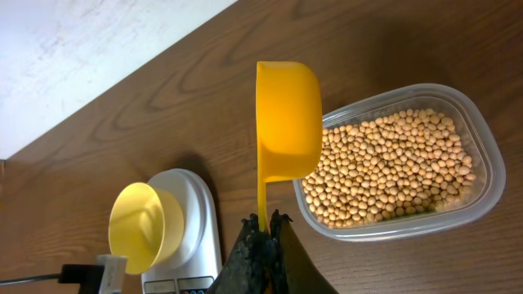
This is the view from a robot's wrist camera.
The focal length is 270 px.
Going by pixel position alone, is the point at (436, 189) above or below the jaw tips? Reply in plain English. The point at (436, 189) appears above the jaw tips in the 2D image.
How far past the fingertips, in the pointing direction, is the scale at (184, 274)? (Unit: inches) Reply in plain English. Still 7.4 inches.
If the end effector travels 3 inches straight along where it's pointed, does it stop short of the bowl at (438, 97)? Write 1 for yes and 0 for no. 1
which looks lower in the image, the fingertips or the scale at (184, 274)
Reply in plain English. In the image, the scale at (184, 274) appears lower than the fingertips.
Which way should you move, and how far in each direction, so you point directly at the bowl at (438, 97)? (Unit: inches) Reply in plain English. Roughly 5.8 inches to the right and 0.7 inches up.
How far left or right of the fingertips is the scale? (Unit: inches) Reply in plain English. Something like 4.2 inches to the left.
